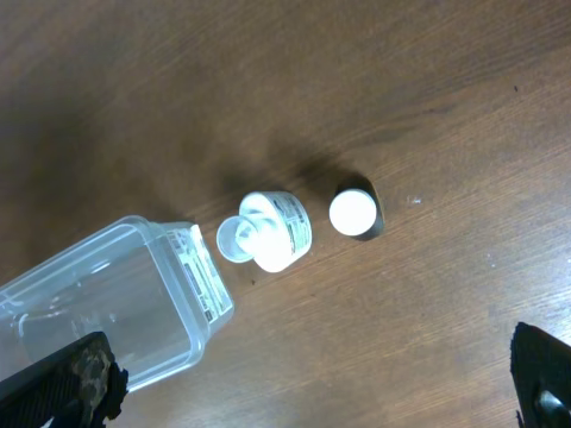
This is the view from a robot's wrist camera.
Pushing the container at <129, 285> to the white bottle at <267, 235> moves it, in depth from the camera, closer
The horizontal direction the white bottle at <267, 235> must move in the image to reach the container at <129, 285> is left.
